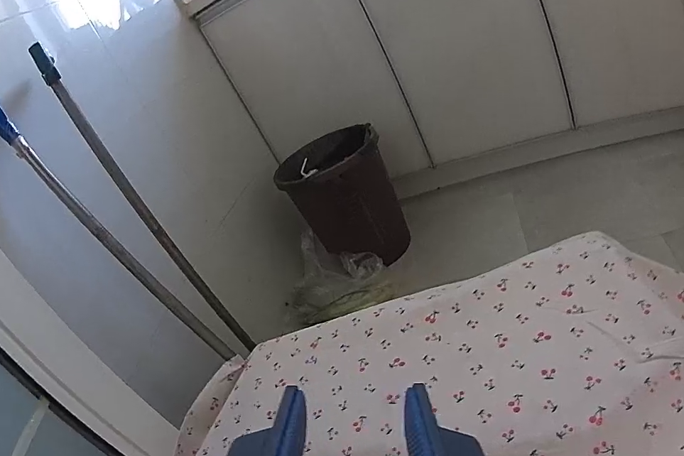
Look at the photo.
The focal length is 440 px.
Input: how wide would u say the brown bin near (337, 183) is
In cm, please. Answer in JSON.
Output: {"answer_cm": 21.6}
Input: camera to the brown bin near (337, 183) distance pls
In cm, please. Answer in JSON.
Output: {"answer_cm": 90.0}
